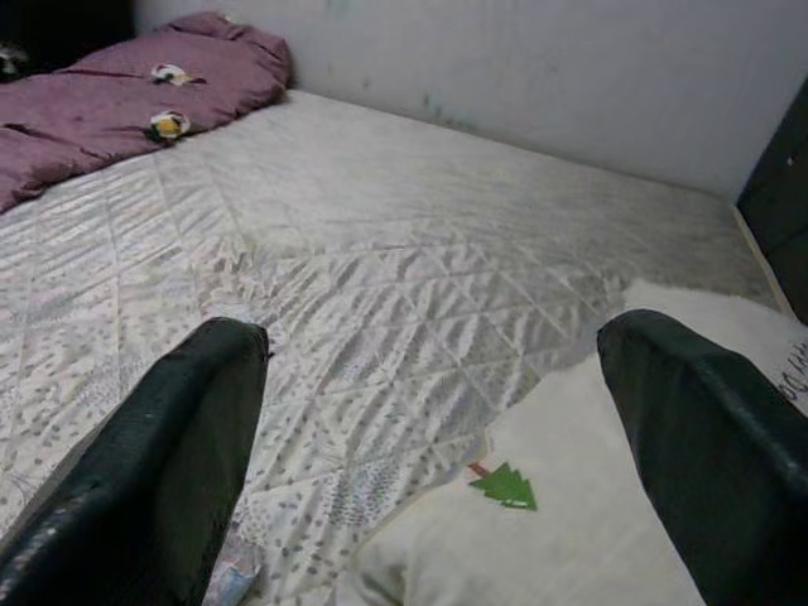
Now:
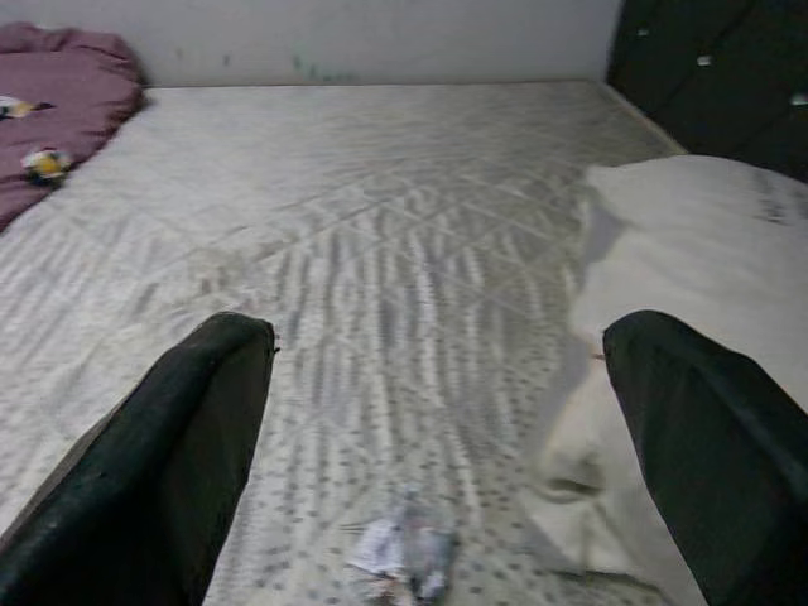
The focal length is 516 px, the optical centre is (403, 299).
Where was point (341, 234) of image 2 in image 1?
[364, 261]
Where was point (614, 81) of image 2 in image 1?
[742, 204]
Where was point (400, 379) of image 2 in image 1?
[322, 413]
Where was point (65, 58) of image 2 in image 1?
[233, 47]
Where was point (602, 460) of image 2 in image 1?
[406, 576]
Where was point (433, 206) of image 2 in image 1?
[469, 265]
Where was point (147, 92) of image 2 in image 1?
[289, 92]
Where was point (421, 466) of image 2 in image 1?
[280, 503]
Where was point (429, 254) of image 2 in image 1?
[433, 309]
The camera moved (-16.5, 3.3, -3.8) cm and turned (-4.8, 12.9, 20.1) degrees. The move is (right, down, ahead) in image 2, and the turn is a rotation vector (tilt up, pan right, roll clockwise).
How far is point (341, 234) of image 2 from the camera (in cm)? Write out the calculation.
Match in image 1: (364, 261)
Lens distortion: small
Without the rotation = (364, 261) rotated by (4.8, -12.9, -20.1) degrees = (225, 253)
Parallax in x = 225 − 341 = -116 px
Pixels from centre = 225 − 403 = -178 px
Depth = (focal length × move right − pixels from centre × move ahead) / parallax = (516 × (-16.5) − (-178) × (-3.8)) / (-116) = (-8514 − 676.4) / (-116) = -9190.4 / (-116) = 79.2 cm
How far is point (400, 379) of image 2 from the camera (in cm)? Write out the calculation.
Match in image 1: (322, 413)
Lens distortion: small
Without the rotation = (322, 413) rotated by (4.8, -12.9, -20.1) degrees = (241, 416)
Parallax in x = 241 − 400 = -159 px
Pixels from centre = 241 − 403 = -162 px
Depth = (focal length × move right − pixels from centre × move ahead) / parallax = (516 × (-16.5) − (-162) × (-3.8)) / (-159) = (-8514 − 615.6) / (-159) = -9129.6 / (-159) = 57.4 cm
